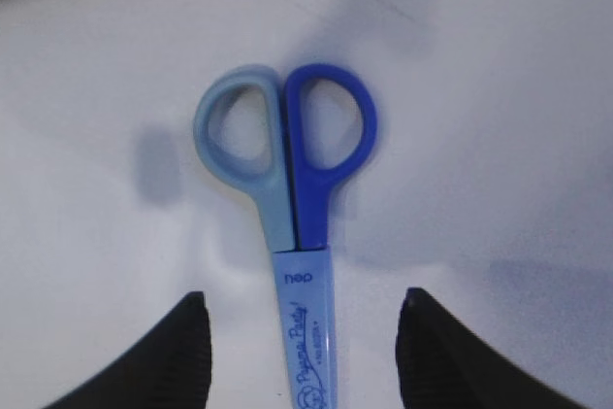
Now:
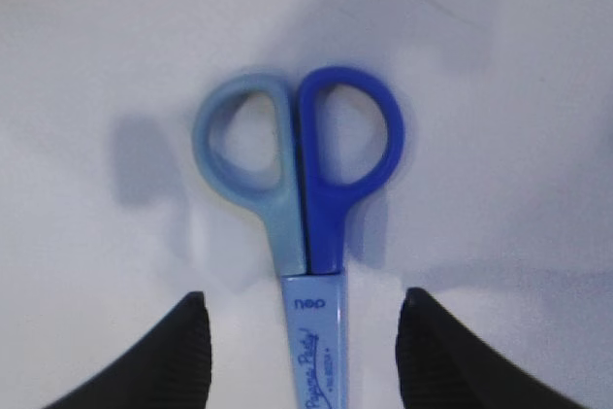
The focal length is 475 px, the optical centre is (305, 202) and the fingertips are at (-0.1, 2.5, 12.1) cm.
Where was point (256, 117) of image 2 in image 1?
[249, 111]
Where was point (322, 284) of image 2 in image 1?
[309, 259]
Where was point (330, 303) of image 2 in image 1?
[316, 277]
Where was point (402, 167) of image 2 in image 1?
[376, 152]
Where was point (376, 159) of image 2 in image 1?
[354, 145]
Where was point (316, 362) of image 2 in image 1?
[306, 335]
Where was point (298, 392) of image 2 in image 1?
[289, 366]
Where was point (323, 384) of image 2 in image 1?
[312, 356]
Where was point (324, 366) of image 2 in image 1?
[313, 339]
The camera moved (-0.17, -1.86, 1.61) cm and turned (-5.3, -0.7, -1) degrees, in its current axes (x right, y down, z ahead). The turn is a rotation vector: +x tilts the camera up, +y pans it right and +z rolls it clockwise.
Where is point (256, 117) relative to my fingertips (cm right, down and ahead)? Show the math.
Match in image 1: (249, 111)
Lens distortion: small
Corrected for the turn = (249, 111) rotated by (5.3, 0.7, 1) degrees = (256, 64)
Shift in y = 64 - 117 = -53 px
Pixels from centre = 64 - 202 = -138 px
Depth = (focal length · move down - pixels from centre · move ahead) / shift = (475 · (-1.86) - (-138) · 1.61) / (-53) = (-883.5 - (-222.18)) / (-53) = -661.32 / (-53) = 12.5 cm
Right of the camera = (x - centre x) · depth / focal length = (256 - 305) · 12.5 / 475 = -1.3 cm
Down from the camera = (y - centre y) · depth / focal length = (117 - 202) · 12.5 / 475 = -2.2 cm
From the fingertips = (right, down, depth) - fingertips = (-1.3, -2.2, 12.5) - (-0.1, 2.5, 12.1) = (-1.2, -4.7, 0.4) cm
Between the fingers? no
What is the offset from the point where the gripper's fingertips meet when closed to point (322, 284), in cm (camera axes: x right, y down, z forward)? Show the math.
Match in image 1: (309, 259)
Lens distortion: small
Corrected for the turn = (309, 259) rotated by (5.3, 0.7, 1) degrees = (314, 215)
Shift in y = 215 - 284 = -69 px
Pixels from centre = 215 - 202 = 13 px
Depth = (focal length · move down - pixels from centre · move ahead) / shift = (475 · (-1.86) - 13 · 1.61) / (-69) = (-883.5 - 20.93) / (-69) = -904.43 / (-69) = 13.1 cm
Right of the camera = (x - centre x) · depth / focal length = (322 - 305) · 13.1 / 475 = 0.5 cm
Down from the camera = (y - centre y) · depth / focal length = (284 - 202) · 13.1 / 475 = 2.3 cm
From the fingertips = (right, down, depth) - fingertips = (0.5, 2.3, 13.1) - (-0.1, 2.5, 12.1) = (0.6, -0.2, 1.0) cm
Between the fingers? maybe
